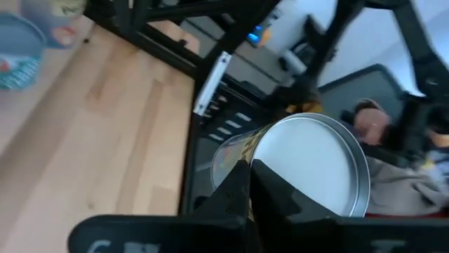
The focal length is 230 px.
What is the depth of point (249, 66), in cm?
275.8
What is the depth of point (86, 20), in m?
0.39
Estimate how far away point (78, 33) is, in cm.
36.5
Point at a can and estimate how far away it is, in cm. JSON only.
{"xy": [22, 41], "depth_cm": 25.0}
